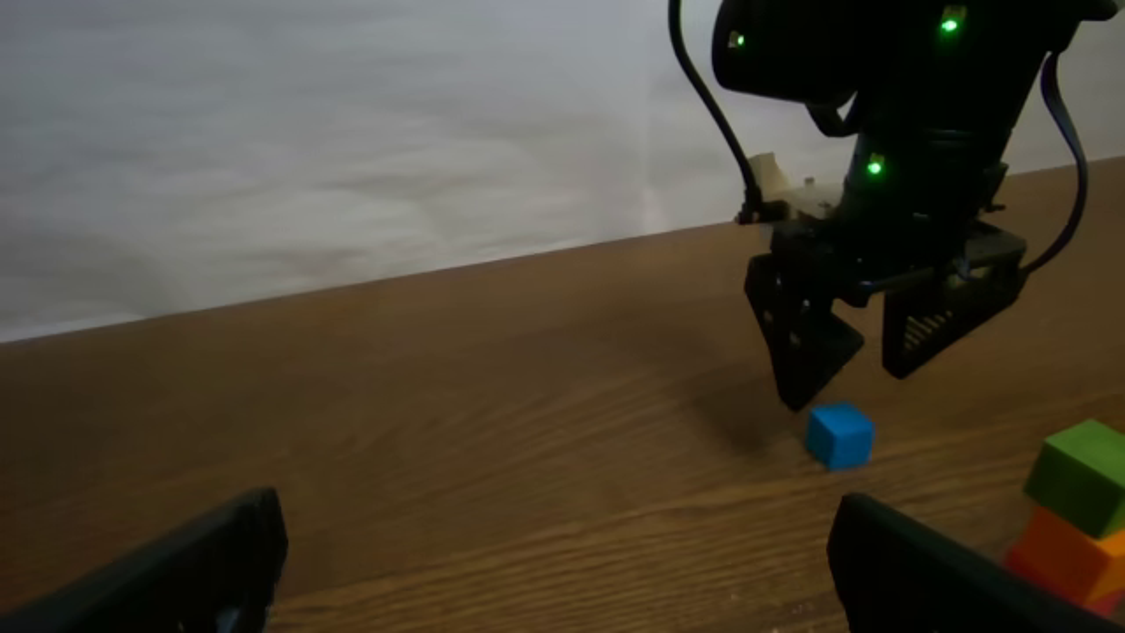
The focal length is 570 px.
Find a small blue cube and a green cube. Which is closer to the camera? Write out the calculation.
Small blue cube: at (837, 436), depth ≈ 32.5 cm
Green cube: at (1087, 475), depth ≈ 21.1 cm
Depths: 21.1 < 32.5
Closer: green cube
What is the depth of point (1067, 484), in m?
0.219
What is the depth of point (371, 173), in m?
0.579
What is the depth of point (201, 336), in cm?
54.5
